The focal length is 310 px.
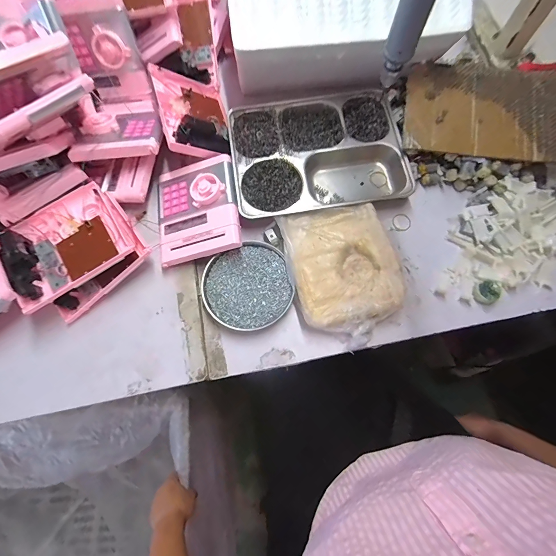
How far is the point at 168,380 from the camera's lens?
43.0cm

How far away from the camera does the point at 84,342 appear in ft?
1.512

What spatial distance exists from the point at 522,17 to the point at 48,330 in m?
0.944

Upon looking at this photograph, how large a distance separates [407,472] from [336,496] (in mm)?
109

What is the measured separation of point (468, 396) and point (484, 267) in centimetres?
84.2

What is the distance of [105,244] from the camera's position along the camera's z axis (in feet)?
1.418

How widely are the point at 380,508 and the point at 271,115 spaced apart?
0.566 m

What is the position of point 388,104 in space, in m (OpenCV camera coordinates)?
(0.192, -0.300, 0.529)

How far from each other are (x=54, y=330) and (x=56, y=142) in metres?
0.284

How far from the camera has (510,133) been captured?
1.583ft

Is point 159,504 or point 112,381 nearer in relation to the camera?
point 112,381

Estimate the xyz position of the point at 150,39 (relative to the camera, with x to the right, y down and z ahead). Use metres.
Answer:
(-0.216, -0.403, 0.516)

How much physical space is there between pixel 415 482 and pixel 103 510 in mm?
1040

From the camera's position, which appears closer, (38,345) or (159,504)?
(38,345)

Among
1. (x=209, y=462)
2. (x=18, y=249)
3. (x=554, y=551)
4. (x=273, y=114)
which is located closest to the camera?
(x=554, y=551)

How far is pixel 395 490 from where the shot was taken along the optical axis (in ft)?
1.003

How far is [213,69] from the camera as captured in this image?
0.564 m

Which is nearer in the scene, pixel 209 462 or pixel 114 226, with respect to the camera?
pixel 114 226

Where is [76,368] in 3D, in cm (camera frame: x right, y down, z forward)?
(-29.7, 13.3, 45.1)

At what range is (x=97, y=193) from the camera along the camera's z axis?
0.452 m

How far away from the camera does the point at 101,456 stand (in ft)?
2.141

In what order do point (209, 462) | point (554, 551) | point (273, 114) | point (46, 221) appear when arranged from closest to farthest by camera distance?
point (554, 551)
point (46, 221)
point (273, 114)
point (209, 462)

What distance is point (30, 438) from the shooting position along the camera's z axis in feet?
2.099
